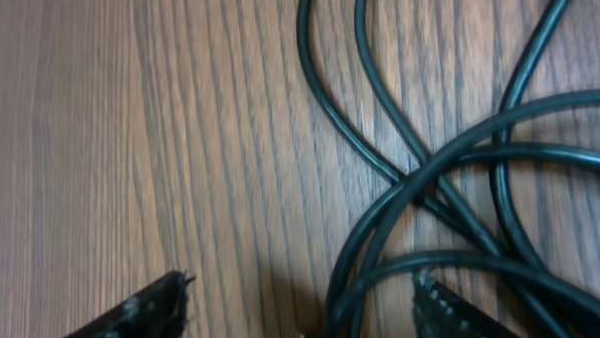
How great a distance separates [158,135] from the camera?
0.518 feet

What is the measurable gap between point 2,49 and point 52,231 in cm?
15.6

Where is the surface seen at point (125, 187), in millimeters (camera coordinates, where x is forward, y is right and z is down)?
(166, -87, 9)

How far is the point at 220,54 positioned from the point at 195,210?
6.9 centimetres

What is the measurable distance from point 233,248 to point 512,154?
101mm

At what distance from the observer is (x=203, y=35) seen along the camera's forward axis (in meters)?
0.150

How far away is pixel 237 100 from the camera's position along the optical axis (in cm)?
13.7

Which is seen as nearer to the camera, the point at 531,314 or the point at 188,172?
the point at 531,314

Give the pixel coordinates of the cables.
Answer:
(426, 174)

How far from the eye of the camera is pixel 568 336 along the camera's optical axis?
7.7 cm

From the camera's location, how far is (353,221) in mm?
109

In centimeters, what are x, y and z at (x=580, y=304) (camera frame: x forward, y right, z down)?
(7.3, 6.4, 3.1)

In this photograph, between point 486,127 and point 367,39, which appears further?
point 367,39

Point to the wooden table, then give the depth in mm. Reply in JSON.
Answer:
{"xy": [102, 123], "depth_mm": 180}

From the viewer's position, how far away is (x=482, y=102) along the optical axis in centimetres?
9.4

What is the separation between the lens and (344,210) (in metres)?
0.111

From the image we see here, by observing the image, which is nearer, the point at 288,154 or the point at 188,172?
the point at 288,154

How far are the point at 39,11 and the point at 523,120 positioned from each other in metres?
0.290

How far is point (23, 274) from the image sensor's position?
20.5cm
